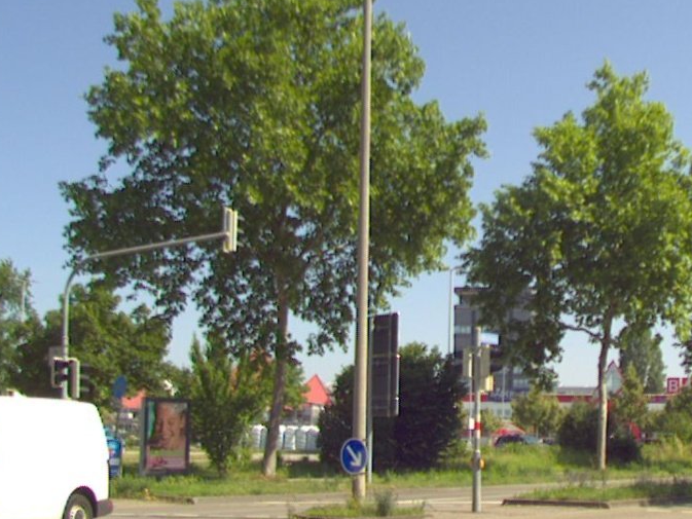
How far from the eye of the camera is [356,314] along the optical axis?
32.2 metres

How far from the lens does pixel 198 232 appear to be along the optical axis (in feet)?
86.8

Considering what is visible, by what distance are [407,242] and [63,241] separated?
855 cm

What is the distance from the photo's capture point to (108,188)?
2634 centimetres

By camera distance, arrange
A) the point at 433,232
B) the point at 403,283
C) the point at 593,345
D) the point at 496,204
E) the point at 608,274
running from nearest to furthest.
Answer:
1. the point at 433,232
2. the point at 403,283
3. the point at 608,274
4. the point at 496,204
5. the point at 593,345

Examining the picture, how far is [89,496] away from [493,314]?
27.0m

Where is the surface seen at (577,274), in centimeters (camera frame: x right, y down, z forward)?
(796, 52, 3508)

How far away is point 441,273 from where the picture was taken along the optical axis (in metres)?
31.8

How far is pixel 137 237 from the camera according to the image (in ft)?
88.5

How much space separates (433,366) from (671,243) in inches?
508

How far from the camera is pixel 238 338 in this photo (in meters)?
31.1

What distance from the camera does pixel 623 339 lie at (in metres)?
36.8

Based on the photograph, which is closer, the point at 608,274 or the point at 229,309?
the point at 229,309

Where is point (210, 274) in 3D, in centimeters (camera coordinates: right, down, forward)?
(-383, 46, 2982)

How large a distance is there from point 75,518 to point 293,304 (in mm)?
13071

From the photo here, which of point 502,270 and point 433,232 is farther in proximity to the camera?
point 502,270

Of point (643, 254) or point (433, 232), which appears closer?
point (433, 232)

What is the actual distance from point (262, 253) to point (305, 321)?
6140 mm

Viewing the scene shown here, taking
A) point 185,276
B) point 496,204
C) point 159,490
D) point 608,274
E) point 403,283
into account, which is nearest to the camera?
point 159,490

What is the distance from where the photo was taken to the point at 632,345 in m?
40.5

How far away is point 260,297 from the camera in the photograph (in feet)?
98.2

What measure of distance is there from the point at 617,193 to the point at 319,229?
14.9m

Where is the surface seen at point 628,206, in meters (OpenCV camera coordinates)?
(9.81, -1.80, 35.49)
